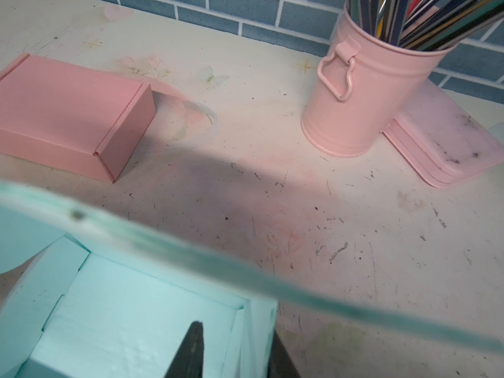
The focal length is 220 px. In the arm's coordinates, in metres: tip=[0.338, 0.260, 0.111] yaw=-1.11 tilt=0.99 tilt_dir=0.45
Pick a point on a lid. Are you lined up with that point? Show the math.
Lid: pixel (455, 141)
Spot straight below the gripper: (223, 336)
Offset right in the image ≈ 0.258 m
Offset up in the image ≈ 0.175 m
Image right, in the arm's axes = (cos(yaw), sin(yaw)) = (cos(-1.11), sin(-1.11)) = (0.445, -0.896)
Image up, in the arm's axes = (-sin(yaw), cos(yaw)) = (0.896, 0.445)
Move = offset right × image right + offset up × image up = 0.258 × (0.445, -0.896) + 0.175 × (0.896, 0.445) = (0.272, -0.153) m
Target = tip + move = (0.338, 0.260) + (0.272, -0.153) = (0.610, 0.107) m
Length of the move = √(0.272² + (-0.153)²) = 0.312 m
Lined up (within 0.02 m)? 0.312 ≥ 0.02, so no
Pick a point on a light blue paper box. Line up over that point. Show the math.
Light blue paper box: pixel (87, 328)
Spot straight below the gripper: (223, 336)
Offset right in the image ≈ -0.106 m
Offset up in the image ≈ 0.006 m
Image right, in the arm's axes = (cos(yaw), sin(yaw)) = (cos(-1.11), sin(-1.11)) = (0.445, -0.896)
Image up, in the arm's axes = (-sin(yaw), cos(yaw)) = (0.896, 0.445)
Move = offset right × image right + offset up × image up = -0.106 × (0.445, -0.896) + 0.006 × (0.896, 0.445) = (-0.042, 0.098) m
Target = tip + move = (0.338, 0.260) + (-0.042, 0.098) = (0.296, 0.358) m
Length of the move = √((-0.042)² + 0.098²) = 0.107 m
Lined up before the move (within 0.02 m)? 0.107 ≥ 0.02, so no
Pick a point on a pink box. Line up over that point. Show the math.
Pink box: pixel (60, 115)
Spot straight below the gripper: (223, 336)
Offset right in the image ≈ -0.161 m
Offset up in the image ≈ 0.180 m
Image right, in the arm's axes = (cos(yaw), sin(yaw)) = (cos(-1.11), sin(-1.11)) = (0.445, -0.896)
Image up, in the arm's axes = (-sin(yaw), cos(yaw)) = (0.896, 0.445)
Move = offset right × image right + offset up × image up = -0.161 × (0.445, -0.896) + 0.180 × (0.896, 0.445) = (0.090, 0.224) m
Target = tip + move = (0.338, 0.260) + (0.090, 0.224) = (0.428, 0.484) m
Length of the move = √(0.090² + 0.224²) = 0.241 m
Lined up before the move (within 0.02 m)? 0.241 ≥ 0.02, so no
